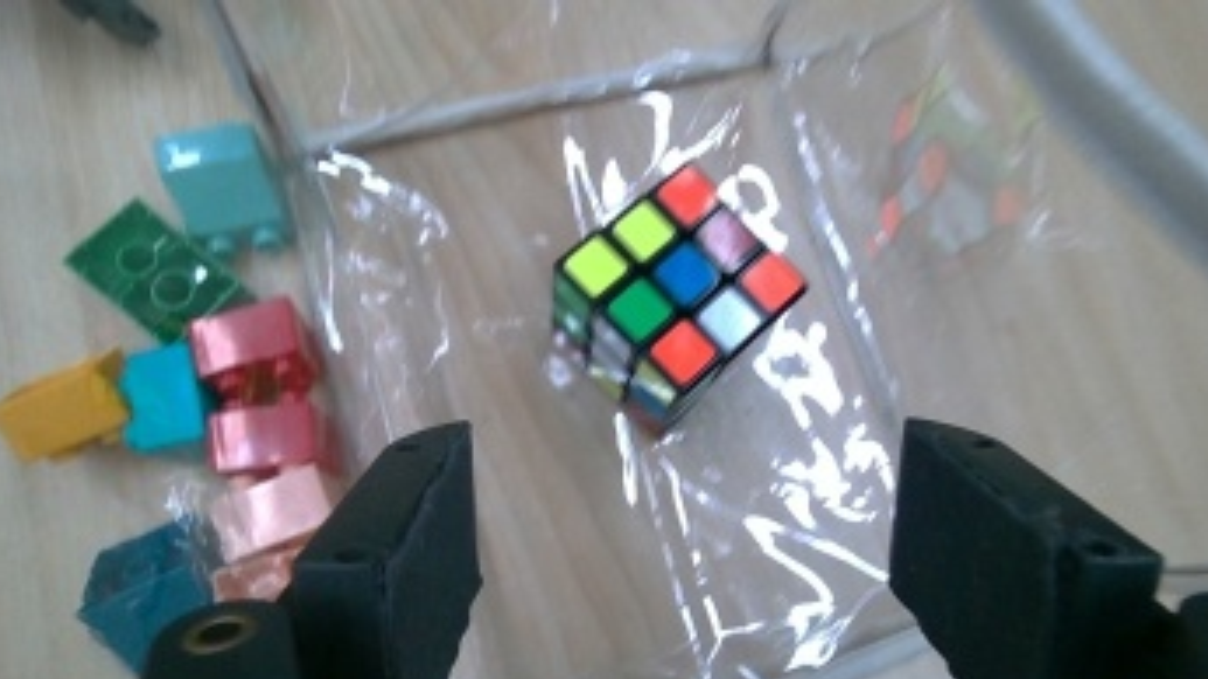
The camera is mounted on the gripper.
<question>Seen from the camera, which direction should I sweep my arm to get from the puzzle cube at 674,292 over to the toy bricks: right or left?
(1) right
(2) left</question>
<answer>2</answer>
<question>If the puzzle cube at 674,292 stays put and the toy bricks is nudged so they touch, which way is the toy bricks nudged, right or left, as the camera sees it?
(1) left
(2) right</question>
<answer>2</answer>
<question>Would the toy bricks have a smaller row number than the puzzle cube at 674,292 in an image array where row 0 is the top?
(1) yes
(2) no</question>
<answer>2</answer>
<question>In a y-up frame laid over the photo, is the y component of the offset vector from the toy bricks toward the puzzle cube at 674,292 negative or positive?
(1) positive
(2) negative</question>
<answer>1</answer>
